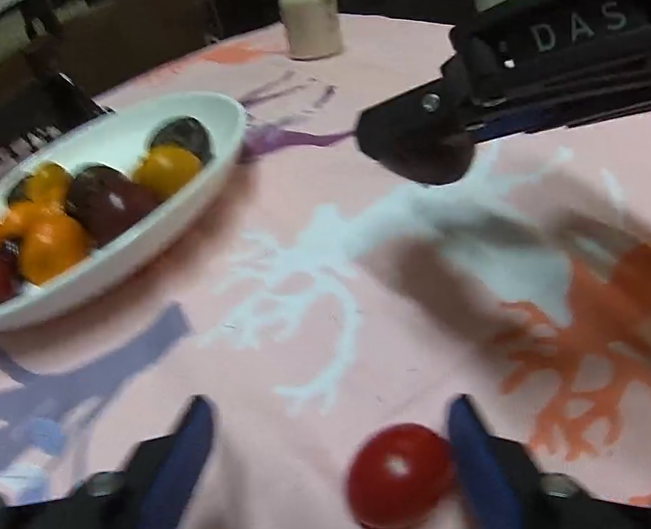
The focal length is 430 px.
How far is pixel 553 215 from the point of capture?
19.6 centimetres

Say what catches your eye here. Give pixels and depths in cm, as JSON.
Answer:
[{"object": "red fruit", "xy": [398, 487], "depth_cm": 9.7}]

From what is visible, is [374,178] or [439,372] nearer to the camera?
[439,372]

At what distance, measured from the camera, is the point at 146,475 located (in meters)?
0.077

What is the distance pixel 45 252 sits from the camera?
7.14 inches

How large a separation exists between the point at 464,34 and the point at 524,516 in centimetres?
9.9

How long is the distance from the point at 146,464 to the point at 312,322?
100 mm

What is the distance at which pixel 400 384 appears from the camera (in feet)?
0.478

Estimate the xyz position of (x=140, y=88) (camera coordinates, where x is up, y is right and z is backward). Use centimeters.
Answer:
(24.3, -25.1, -50.7)

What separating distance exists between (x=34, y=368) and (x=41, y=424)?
37 millimetres

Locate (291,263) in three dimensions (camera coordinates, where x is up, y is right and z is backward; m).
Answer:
(0.001, -0.016, -0.201)

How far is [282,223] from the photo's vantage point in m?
0.225

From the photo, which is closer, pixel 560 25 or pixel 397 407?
pixel 560 25

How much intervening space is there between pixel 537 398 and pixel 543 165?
157 millimetres

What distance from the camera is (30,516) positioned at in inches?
2.48

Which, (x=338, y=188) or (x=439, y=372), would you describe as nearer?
(x=439, y=372)

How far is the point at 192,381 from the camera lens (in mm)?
159

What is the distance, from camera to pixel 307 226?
0.720 feet
